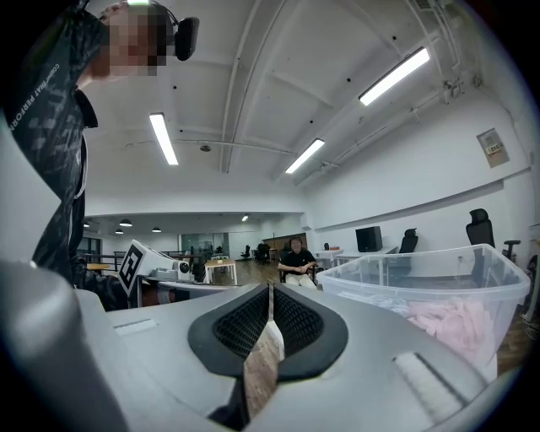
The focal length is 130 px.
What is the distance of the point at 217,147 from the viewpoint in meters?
2.745

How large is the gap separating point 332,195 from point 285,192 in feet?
5.106

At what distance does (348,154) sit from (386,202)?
149.4cm

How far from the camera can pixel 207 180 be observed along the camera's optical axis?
340.1cm

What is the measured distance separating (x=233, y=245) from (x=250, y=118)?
4.762 meters

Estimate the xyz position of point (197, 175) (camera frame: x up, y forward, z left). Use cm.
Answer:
(126.9, 329.6, 208.7)

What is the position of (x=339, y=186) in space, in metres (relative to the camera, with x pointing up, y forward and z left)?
(0.939, 3.320, -1.991)

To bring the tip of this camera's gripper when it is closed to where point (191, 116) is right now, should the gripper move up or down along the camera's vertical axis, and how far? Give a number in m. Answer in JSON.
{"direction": "up", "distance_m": 2.042}

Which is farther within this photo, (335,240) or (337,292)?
(335,240)

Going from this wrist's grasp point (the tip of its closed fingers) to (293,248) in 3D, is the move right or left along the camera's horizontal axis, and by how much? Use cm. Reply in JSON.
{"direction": "right", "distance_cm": 37.6}

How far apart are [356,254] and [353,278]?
2240 millimetres

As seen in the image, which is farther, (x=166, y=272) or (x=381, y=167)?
(x=381, y=167)

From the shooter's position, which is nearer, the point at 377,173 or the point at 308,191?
the point at 377,173

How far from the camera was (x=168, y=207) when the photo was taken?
2847mm

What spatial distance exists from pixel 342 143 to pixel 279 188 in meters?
2.376

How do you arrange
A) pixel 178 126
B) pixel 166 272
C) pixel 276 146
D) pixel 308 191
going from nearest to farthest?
pixel 166 272 → pixel 178 126 → pixel 276 146 → pixel 308 191

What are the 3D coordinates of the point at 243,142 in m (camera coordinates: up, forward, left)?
(1.809, 2.670, 0.619)

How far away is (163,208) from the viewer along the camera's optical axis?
2.785 m

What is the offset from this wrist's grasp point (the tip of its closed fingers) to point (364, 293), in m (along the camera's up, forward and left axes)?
(-0.158, 0.180, -0.277)

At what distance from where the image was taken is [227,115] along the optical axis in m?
1.834

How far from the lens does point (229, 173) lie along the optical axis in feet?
12.148

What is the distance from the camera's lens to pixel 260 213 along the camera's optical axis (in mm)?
3998

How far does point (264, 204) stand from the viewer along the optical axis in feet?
13.073

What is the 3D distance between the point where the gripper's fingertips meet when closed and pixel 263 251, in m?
5.839

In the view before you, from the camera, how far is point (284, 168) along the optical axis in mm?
3546

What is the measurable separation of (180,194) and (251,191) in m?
2.035

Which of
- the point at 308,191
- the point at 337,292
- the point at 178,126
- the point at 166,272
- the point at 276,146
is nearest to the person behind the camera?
the point at 166,272
